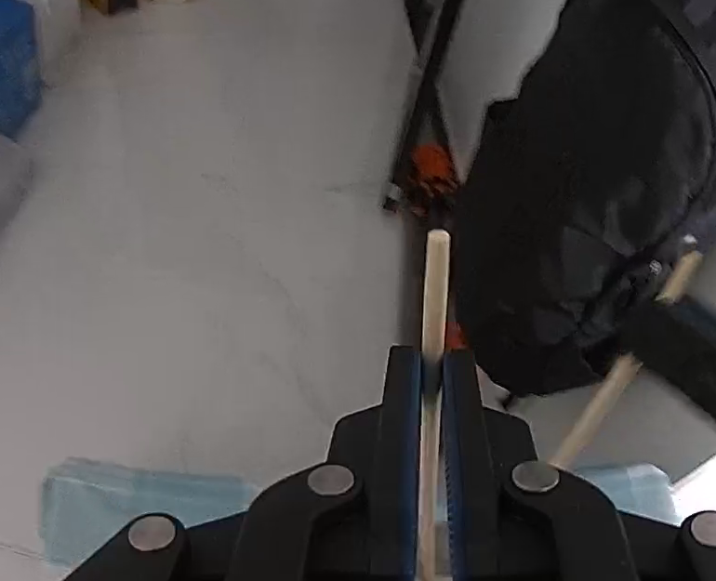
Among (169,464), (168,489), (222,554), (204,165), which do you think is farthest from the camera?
(204,165)

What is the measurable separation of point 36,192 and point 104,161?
171 mm

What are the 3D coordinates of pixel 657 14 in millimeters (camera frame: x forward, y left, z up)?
(346, -220, 203)

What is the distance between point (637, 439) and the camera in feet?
1.798

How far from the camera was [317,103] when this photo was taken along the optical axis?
140.9 centimetres

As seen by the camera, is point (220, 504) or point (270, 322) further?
point (270, 322)

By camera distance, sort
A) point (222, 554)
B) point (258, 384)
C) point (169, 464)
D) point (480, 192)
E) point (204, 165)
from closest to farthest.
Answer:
point (222, 554) < point (480, 192) < point (169, 464) < point (258, 384) < point (204, 165)

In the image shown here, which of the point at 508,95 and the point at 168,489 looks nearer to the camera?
the point at 168,489

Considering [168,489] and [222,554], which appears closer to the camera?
[222,554]

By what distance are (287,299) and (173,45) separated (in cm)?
95.0

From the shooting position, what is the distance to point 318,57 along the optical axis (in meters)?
1.573

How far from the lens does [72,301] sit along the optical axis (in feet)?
2.970

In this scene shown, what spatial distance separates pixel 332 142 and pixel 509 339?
88.3 cm

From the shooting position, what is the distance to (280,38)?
161.4 centimetres

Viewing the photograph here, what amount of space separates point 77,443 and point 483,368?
1.932 ft

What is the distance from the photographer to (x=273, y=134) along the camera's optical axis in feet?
4.263

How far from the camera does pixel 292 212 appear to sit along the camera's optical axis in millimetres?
1147

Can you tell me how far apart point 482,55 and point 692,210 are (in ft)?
2.918

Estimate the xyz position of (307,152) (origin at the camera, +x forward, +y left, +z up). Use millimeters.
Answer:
(1272, 118, 309)

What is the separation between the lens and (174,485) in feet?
1.143

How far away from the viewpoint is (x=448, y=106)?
1352 millimetres

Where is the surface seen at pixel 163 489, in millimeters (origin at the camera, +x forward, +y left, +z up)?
(345, 129, -131)

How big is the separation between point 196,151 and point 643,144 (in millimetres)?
1035
